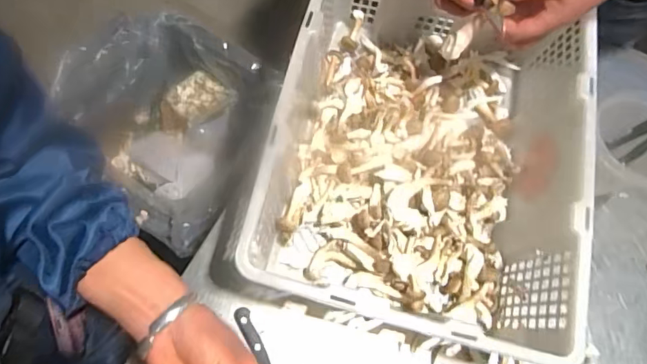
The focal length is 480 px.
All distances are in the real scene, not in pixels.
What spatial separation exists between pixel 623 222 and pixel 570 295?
274 mm

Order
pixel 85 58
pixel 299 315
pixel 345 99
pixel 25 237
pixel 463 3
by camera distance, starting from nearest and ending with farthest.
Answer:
1. pixel 25 237
2. pixel 463 3
3. pixel 299 315
4. pixel 345 99
5. pixel 85 58

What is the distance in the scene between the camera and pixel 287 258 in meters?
0.647

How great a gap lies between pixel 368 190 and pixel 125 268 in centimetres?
37.5

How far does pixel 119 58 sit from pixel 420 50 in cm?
64.9

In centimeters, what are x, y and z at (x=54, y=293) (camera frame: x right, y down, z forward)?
(-20.3, 8.4, 35.1)

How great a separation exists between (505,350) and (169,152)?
32.96 inches

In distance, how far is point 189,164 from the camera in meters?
1.074

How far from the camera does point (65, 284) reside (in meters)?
0.355

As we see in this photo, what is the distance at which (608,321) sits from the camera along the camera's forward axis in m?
0.696

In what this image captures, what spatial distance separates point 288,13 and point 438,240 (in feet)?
4.083

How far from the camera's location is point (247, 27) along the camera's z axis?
5.607ft

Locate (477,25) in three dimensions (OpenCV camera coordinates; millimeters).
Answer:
(193, -198, 609)

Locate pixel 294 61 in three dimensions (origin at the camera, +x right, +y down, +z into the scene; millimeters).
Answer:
(-36, -147, 572)

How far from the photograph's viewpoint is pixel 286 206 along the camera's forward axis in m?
0.666

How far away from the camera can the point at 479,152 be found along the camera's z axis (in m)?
0.703

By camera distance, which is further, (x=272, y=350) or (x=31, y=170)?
(x=272, y=350)

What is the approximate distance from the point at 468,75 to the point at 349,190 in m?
0.275

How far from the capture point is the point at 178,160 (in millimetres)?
1076

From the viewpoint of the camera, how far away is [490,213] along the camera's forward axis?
2.216 feet

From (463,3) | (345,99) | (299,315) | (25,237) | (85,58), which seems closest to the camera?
(25,237)

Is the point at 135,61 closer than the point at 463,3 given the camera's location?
No

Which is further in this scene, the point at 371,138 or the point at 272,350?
the point at 371,138
